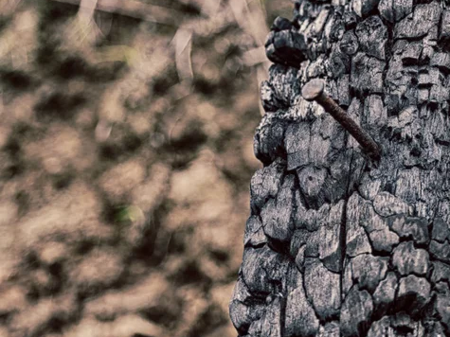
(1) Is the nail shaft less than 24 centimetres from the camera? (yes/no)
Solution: no
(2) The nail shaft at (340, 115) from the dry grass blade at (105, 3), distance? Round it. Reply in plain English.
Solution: Best guess: 40 centimetres.
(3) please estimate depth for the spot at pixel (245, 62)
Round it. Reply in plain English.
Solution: That's 71 centimetres.
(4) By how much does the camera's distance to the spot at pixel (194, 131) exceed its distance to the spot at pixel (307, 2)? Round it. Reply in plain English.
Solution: Something like 27 centimetres.
